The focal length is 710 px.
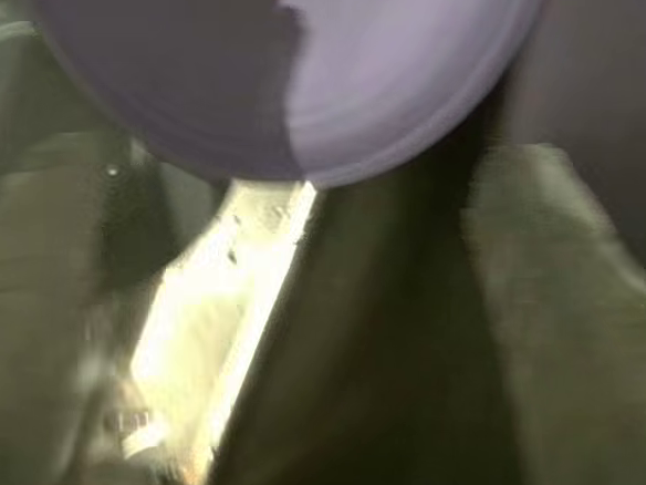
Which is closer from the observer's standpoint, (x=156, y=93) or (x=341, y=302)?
(x=156, y=93)

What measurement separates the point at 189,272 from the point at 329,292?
62 millimetres

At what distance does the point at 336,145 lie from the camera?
249 millimetres

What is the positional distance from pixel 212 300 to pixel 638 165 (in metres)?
0.179

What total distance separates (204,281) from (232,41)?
125 mm

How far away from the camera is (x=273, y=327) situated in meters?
0.330

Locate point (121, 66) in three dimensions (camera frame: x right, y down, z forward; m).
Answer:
(-0.061, -0.053, 0.208)

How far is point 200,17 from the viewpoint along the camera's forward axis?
0.724 feet

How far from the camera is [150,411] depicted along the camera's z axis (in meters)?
0.321

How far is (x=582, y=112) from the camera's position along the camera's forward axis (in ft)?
0.784

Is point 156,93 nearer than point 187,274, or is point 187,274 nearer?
point 156,93

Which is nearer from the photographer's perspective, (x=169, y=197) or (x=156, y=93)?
(x=156, y=93)

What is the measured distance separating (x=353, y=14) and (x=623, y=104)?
0.090 metres

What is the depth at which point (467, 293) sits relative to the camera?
0.921 ft

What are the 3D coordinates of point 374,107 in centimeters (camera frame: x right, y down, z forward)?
(1.7, -4.8, 25.5)

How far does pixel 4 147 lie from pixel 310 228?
136 millimetres

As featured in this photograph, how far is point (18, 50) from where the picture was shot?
242 millimetres

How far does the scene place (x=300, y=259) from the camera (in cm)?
32.4

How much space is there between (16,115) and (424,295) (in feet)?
0.556

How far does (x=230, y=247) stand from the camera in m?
0.321

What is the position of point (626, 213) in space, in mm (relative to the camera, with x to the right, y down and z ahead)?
(89, -9, 227)
